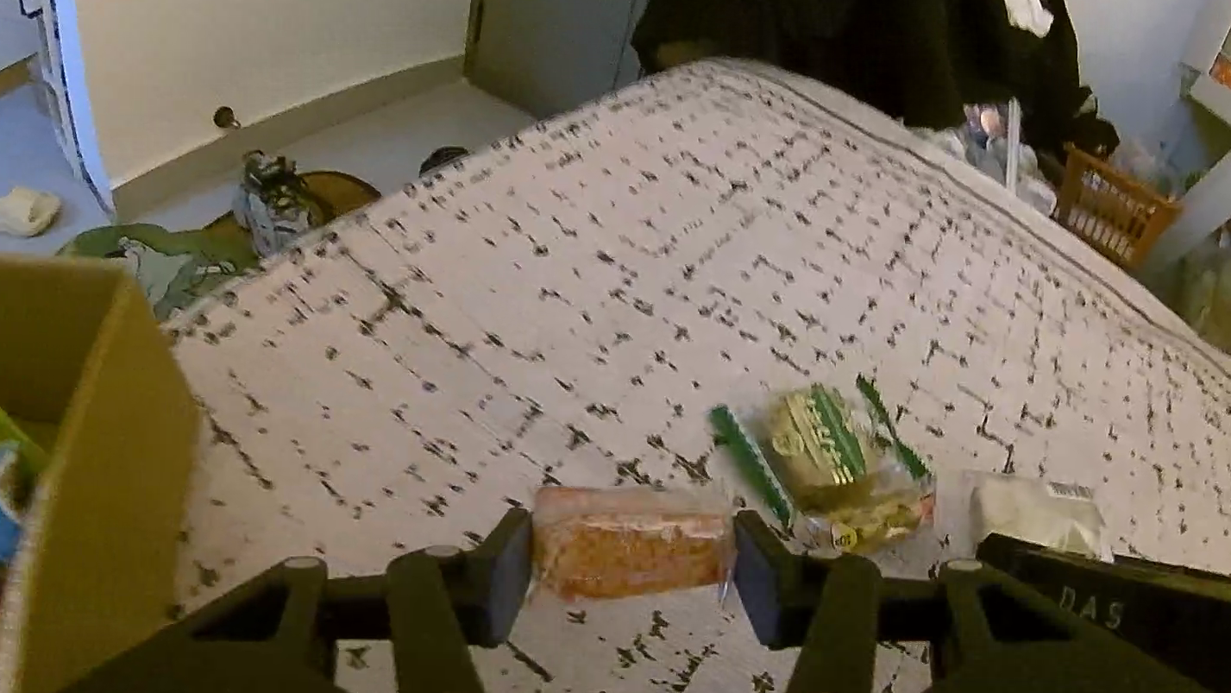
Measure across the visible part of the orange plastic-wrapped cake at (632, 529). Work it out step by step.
Real span ≈ 2.4 cm
Edge pixels: (632, 488), (632, 596)
Span in the image = 596 − 488 = 108 px
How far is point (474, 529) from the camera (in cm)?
21.4
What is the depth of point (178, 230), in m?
0.90
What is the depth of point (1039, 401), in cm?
31.3
